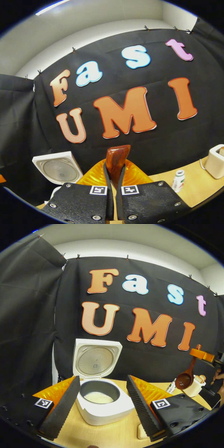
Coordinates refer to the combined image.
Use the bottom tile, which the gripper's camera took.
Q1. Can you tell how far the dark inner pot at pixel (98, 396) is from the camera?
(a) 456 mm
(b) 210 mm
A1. a

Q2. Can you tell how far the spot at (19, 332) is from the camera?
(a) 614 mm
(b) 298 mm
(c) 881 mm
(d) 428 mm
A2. d

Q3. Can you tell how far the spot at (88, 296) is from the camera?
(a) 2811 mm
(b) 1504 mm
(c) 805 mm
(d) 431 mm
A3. c

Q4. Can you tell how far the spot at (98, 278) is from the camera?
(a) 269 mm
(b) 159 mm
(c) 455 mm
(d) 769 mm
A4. d

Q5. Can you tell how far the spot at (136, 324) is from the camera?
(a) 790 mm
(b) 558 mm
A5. a

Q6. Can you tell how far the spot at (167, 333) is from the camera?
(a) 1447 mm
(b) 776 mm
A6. b

